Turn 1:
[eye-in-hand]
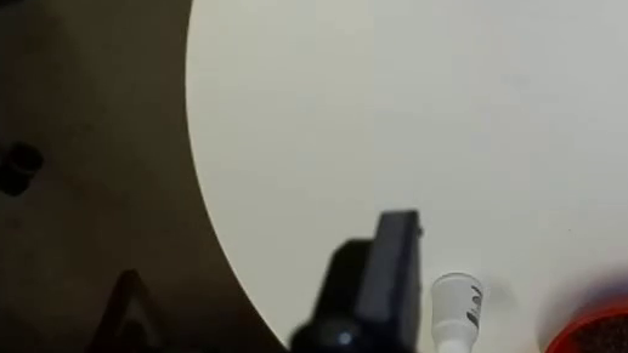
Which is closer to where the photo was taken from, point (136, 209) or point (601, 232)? Point (601, 232) sits closer.
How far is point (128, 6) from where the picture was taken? That's 5.5 ft.
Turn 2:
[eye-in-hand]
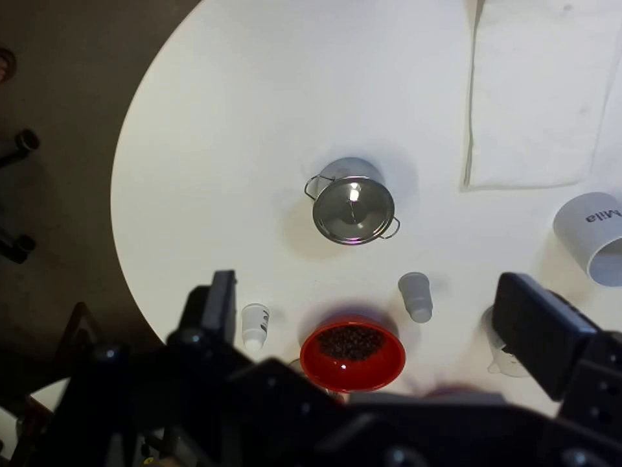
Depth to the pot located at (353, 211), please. The camera is 1.9 ft from the pot located at (353, 211).
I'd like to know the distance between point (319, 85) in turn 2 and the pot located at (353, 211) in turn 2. Straight line: 0.5 ft.
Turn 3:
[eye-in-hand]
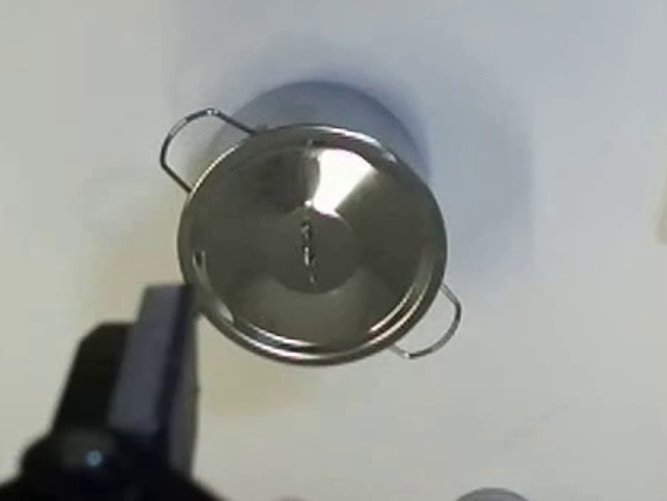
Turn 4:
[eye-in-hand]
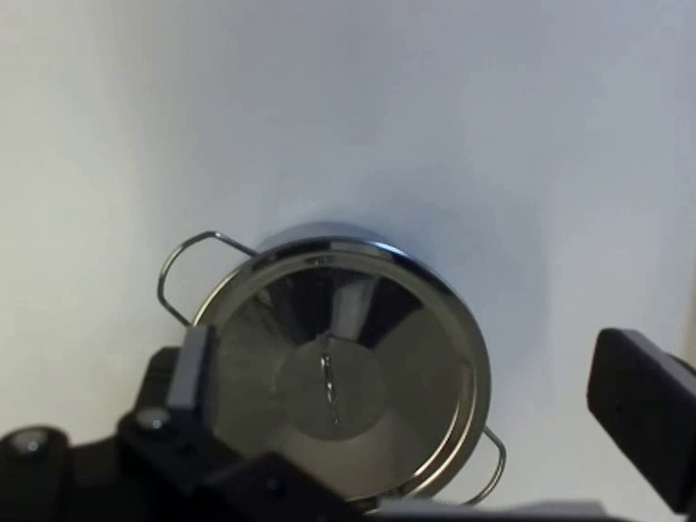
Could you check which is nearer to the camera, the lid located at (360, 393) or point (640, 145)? The lid located at (360, 393) is closer.
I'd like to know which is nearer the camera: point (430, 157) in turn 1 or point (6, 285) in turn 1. It looks like point (430, 157) in turn 1 is nearer.
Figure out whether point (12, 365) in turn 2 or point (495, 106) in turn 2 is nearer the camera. Point (495, 106) in turn 2 is nearer.
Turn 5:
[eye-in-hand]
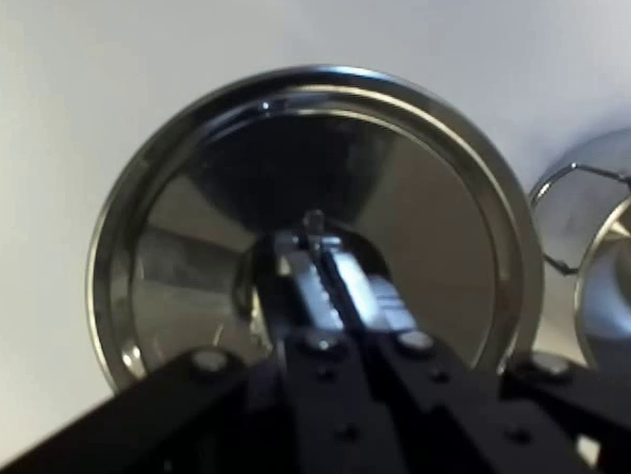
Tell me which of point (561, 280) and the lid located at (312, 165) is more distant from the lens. Point (561, 280) is the farther one.
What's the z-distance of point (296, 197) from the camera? Roughly 0.6 ft from the viewpoint.
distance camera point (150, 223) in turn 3 It's 1.7 ft away.
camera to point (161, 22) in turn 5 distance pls I'd estimate 1.0 ft.
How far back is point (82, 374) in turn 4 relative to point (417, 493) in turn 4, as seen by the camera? Point (82, 374) in turn 4 is 0.2 ft farther back.
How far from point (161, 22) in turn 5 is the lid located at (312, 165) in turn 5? Just about 0.5 ft.
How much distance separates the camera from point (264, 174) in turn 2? I'd estimate 2.1 ft.
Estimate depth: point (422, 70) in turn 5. Looks like 1.0 ft.
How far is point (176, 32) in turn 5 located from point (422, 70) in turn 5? Roughly 0.3 ft.
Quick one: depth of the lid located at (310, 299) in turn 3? The depth is 1.5 ft.
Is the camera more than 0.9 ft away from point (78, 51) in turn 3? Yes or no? yes
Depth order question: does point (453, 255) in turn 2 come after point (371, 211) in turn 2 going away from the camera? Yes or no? yes
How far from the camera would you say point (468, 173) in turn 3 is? It's about 1.6 ft away.
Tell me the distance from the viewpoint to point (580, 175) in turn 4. About 0.9 ft.
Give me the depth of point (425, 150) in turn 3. 1.6 ft, roughly.
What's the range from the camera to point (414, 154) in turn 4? About 0.9 ft.
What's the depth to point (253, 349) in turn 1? Its depth is about 7.2 ft.
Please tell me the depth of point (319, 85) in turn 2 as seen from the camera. Maybe 1.9 ft.
